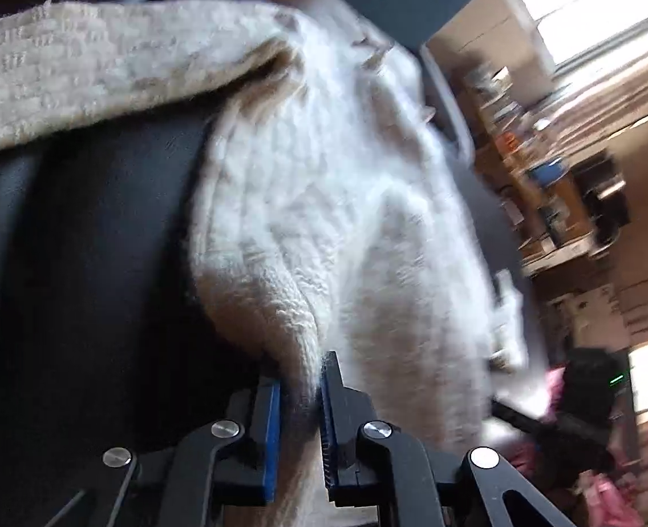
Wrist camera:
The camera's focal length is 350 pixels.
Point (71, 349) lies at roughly 120 mm from the camera.
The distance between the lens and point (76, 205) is 141 mm.
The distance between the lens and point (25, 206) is 118 mm.
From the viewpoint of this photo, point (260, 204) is 194 mm away.
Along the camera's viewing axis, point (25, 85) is 113 mm out.
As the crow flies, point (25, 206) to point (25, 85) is 67 mm.
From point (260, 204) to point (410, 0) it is 986 mm.
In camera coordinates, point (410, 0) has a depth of 788 mm.
